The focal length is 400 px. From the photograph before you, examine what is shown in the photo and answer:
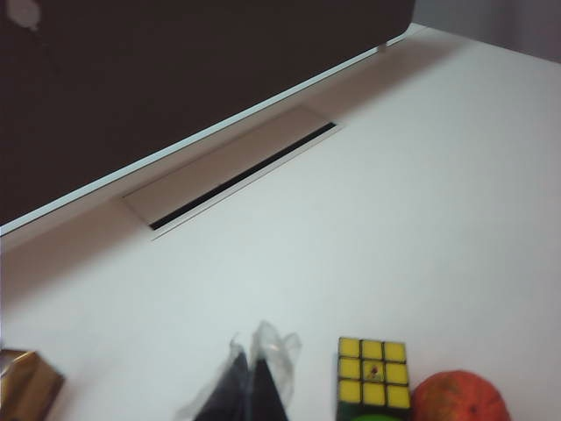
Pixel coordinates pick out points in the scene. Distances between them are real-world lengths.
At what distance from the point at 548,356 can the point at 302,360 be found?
241 mm

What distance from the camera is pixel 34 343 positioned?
1.379 ft

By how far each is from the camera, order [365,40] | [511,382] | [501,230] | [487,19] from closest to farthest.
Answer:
1. [511,382]
2. [501,230]
3. [365,40]
4. [487,19]

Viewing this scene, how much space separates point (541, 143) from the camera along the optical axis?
25.60 inches

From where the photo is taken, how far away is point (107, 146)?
1.853ft

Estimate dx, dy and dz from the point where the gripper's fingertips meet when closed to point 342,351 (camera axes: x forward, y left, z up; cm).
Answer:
(24.7, -5.6, -8.2)

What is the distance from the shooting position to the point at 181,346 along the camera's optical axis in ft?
1.353

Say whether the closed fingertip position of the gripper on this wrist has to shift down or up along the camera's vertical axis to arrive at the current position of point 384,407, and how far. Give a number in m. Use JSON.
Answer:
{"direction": "down", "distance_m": 0.114}

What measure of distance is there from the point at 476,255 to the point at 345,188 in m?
0.195

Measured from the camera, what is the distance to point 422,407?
0.311 m

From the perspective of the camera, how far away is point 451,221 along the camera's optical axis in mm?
529

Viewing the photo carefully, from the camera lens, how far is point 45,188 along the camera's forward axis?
0.533 metres

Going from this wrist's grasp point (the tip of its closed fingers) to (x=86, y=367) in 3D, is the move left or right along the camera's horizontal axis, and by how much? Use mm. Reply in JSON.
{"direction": "left", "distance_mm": 192}

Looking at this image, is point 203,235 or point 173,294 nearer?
point 173,294

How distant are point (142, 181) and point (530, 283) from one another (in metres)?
0.537

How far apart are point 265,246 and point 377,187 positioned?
0.640ft

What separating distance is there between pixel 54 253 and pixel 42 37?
0.257m

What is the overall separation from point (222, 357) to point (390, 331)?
0.175 meters

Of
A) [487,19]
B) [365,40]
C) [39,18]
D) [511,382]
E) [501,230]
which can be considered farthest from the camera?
[487,19]

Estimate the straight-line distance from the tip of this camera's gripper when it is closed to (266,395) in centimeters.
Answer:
1.5

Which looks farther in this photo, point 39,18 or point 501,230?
point 501,230

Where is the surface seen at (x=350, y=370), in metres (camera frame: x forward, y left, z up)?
(0.330, -0.051, -0.131)

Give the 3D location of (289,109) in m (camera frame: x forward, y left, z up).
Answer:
(0.754, -0.003, 0.194)

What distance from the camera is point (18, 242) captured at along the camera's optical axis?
525mm

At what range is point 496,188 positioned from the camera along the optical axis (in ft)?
1.883

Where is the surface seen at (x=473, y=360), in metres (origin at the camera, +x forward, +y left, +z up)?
(0.392, -0.182, -0.145)

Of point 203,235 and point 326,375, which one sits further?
point 203,235
